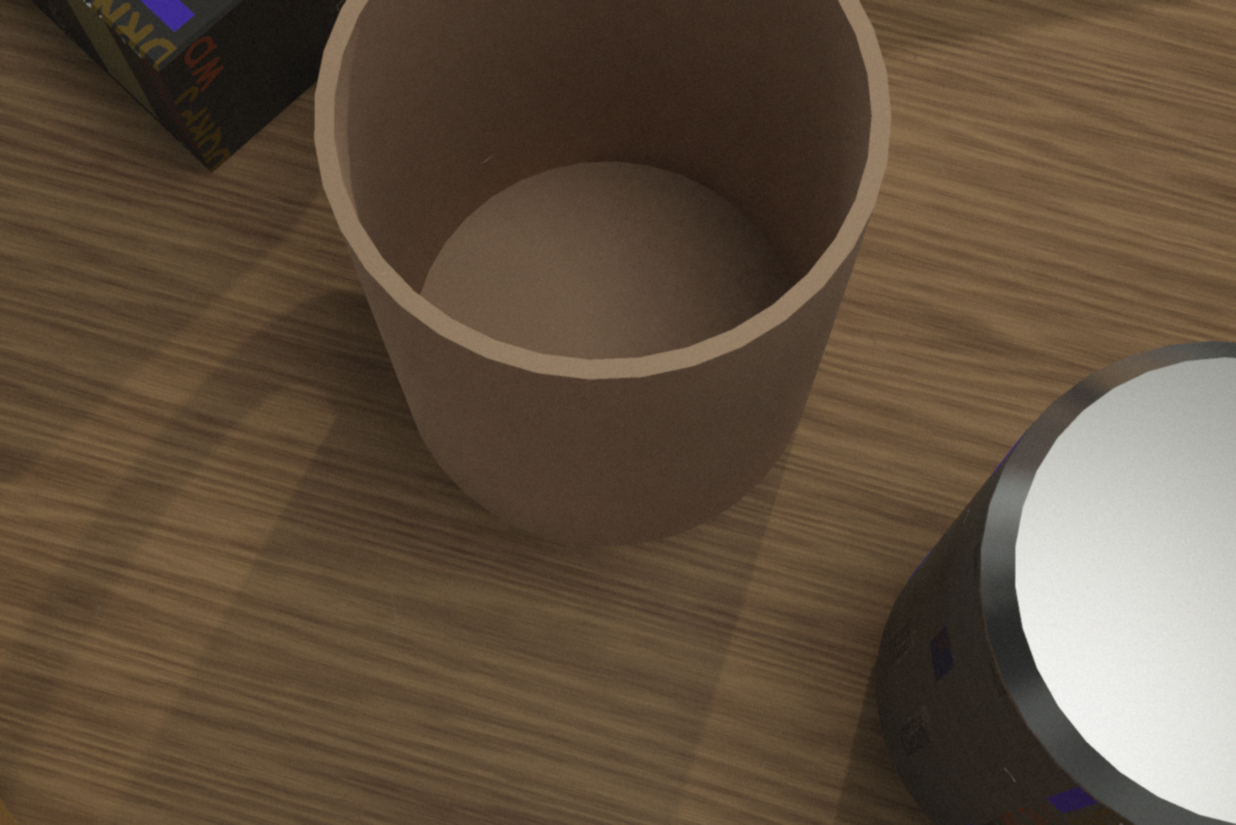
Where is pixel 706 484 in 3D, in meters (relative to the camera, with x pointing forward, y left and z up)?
(0.317, -0.017, -0.014)

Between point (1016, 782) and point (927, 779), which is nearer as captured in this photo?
point (1016, 782)

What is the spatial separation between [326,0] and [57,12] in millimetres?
61

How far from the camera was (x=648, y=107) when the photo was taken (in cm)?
34.3

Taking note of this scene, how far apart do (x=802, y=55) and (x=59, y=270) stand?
174 mm

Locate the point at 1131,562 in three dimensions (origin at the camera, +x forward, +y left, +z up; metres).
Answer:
(0.234, -0.071, -0.021)

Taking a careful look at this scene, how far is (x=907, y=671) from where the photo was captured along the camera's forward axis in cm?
29.8

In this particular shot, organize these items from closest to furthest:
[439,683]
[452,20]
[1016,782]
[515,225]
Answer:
[1016,782] → [452,20] → [439,683] → [515,225]

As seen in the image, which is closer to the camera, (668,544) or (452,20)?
(452,20)

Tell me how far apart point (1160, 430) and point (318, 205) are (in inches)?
7.85

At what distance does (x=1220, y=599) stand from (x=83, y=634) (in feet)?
0.726

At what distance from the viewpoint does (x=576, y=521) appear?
0.329m

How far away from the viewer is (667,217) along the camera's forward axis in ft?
1.198

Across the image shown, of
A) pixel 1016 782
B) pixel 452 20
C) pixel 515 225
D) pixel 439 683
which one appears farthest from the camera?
pixel 515 225

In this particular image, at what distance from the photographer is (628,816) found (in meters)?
0.331

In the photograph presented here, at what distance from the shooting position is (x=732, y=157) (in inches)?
13.64

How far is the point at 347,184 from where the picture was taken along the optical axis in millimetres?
264

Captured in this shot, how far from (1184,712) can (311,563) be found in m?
0.183

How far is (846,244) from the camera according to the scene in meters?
0.251

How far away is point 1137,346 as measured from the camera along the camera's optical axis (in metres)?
0.360

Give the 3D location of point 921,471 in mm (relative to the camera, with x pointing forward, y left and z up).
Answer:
(352, -63, -12)

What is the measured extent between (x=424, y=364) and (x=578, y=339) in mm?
89

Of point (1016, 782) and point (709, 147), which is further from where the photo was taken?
point (709, 147)
